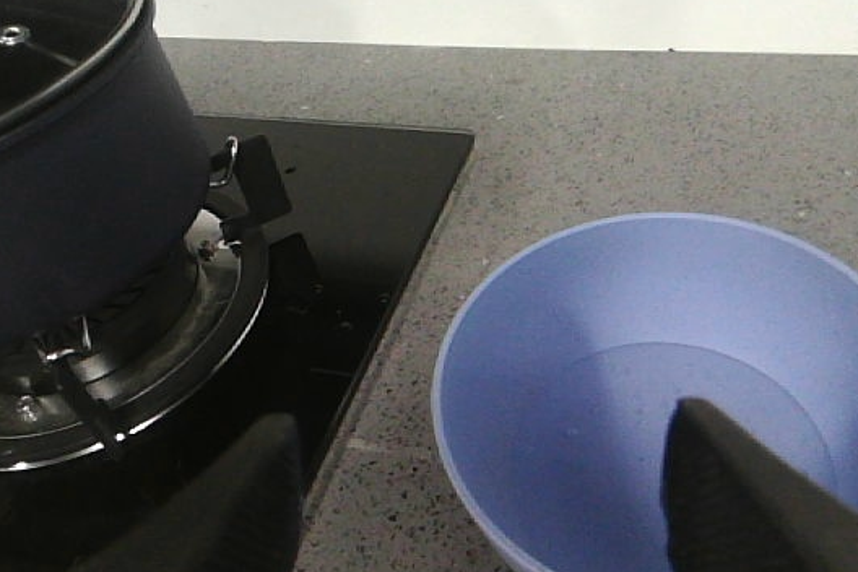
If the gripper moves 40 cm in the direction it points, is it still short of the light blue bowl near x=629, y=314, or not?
no
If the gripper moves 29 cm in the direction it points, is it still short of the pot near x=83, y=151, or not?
no
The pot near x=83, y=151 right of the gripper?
no
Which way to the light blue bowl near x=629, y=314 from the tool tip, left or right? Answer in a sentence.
With respect to the fingers, the light blue bowl near x=629, y=314 is located on the right.
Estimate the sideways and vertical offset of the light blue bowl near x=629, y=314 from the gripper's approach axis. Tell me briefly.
Shift 5.8 cm right and 6.2 cm down.
